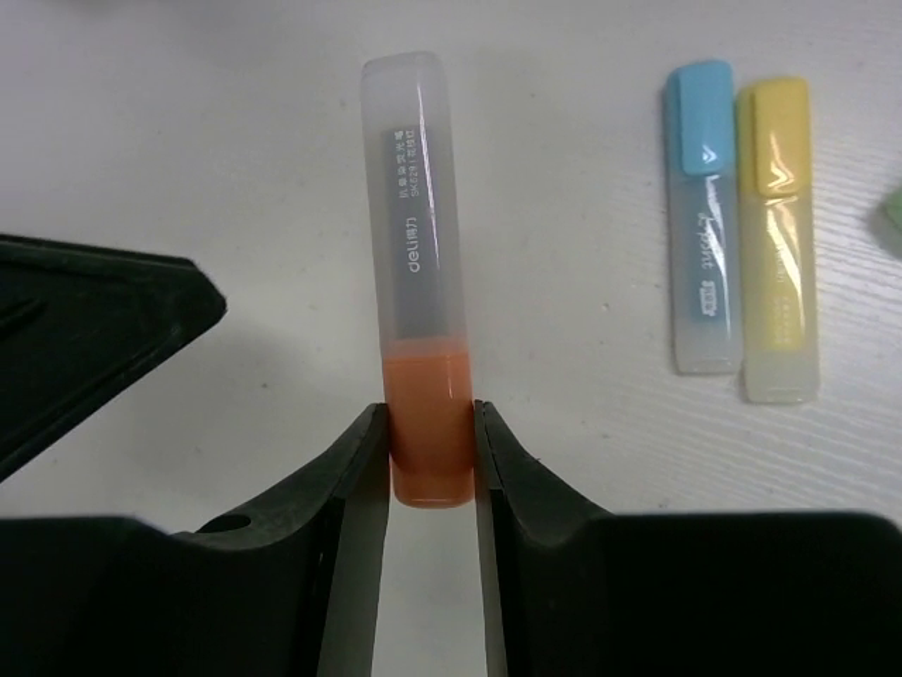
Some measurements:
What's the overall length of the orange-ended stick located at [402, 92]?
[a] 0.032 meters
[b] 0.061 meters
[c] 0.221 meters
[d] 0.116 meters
d
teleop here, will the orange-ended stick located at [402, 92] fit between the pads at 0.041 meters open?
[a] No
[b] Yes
b
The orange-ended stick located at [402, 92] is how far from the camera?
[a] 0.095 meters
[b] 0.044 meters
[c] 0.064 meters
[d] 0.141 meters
d
